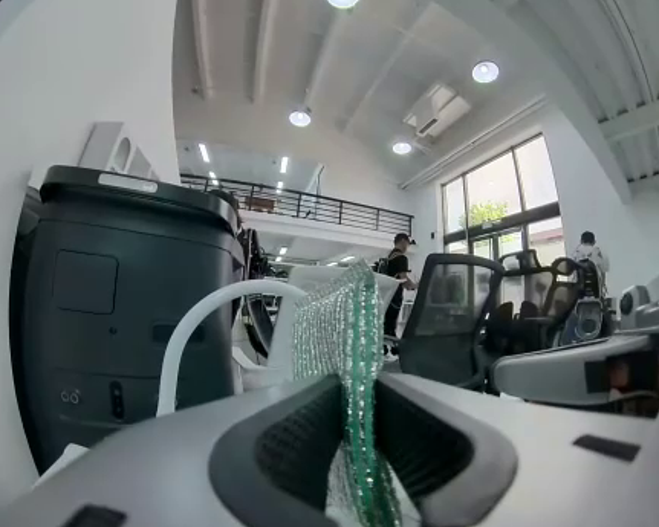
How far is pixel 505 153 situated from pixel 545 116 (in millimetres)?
1240

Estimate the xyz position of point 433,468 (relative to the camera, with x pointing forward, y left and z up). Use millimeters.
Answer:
(60, -35, -72)

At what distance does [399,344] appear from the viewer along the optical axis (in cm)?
80.5

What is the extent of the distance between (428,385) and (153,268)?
560 millimetres

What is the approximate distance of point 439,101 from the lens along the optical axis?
13.362 ft

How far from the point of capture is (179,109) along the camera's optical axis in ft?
14.390

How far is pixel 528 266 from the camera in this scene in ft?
4.153

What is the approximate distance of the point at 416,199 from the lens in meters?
6.787

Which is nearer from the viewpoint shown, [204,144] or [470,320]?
[470,320]

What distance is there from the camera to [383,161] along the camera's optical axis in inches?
256.31

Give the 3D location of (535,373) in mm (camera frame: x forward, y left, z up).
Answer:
(102, -125, -69)

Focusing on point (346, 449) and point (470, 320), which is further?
point (470, 320)

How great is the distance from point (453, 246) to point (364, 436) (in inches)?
251.65

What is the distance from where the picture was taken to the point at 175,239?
0.479 m

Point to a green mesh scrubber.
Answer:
[357,381]

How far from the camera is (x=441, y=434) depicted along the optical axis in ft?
0.195

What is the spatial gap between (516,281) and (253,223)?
531.1 centimetres

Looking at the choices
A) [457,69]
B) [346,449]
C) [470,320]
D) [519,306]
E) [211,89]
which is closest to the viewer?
[346,449]
